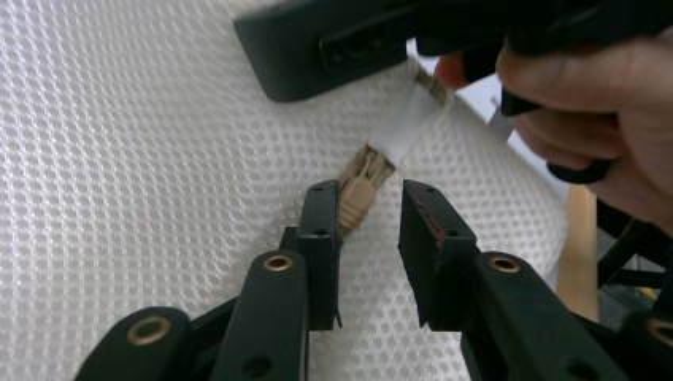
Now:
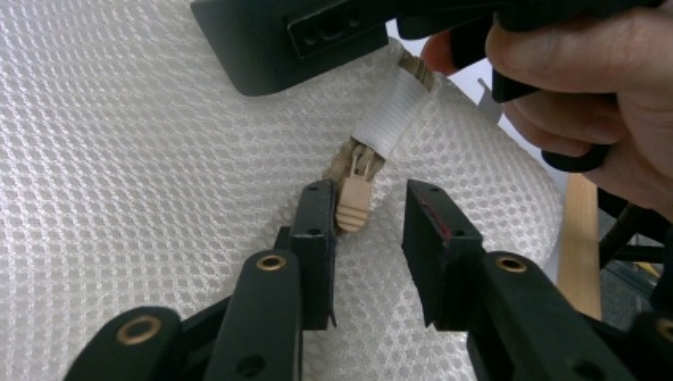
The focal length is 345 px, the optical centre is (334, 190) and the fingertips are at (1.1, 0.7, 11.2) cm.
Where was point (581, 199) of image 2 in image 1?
[581, 217]
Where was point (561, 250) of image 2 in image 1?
[560, 267]
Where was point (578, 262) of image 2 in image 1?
[577, 279]
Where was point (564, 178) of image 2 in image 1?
[566, 194]
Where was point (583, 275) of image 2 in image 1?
[581, 291]
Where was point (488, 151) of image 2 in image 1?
[494, 166]
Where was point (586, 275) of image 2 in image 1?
[584, 291]
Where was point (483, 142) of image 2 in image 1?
[490, 157]
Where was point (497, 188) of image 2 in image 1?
[503, 200]
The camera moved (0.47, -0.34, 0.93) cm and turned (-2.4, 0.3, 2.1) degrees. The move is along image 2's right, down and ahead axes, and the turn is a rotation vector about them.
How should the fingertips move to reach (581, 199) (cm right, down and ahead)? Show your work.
Match in image 1: (581, 217)
Lens distortion: small
With the camera's turn undone = (581, 217) rotated by (2.4, -0.3, -2.1) degrees = (578, 193)
Parallax in y = 193 − 199 = -6 px, too small to triangulate
Depth by eye ≈ 21.1 cm
Right of the camera ≈ 15.3 cm
Down from the camera ≈ 0.6 cm
From the fingertips = (right, down, depth) − fingertips = (15.3, 0.6, 21.1) − (1.1, 0.7, 11.2) = (14.2, -0.1, 9.9) cm
Would closing now pinch that exact spot? no
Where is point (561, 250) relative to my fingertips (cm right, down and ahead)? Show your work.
Match in image 1: (560, 267)
Lens distortion: small
With the camera's turn undone = (560, 267) rotated by (2.4, -0.3, -2.1) degrees = (558, 244)
Parallax in y = 244 − 250 = -6 px, too small to triangulate
Depth by eye ≈ 18.4 cm
Right of the camera = (x − centre x) × depth ÷ focal length = (561 − 334) × 18.4 ÷ 345 = 12.1 cm
Down from the camera = (y − centre y) × depth ÷ focal length = (250 − 190) × 18.4 ÷ 345 = 3.2 cm
From the fingertips = (right, down, depth) − fingertips = (12.1, 3.2, 18.4) − (1.1, 0.7, 11.2) = (11.0, 2.5, 7.2) cm
Would closing now pinch that exact spot? no
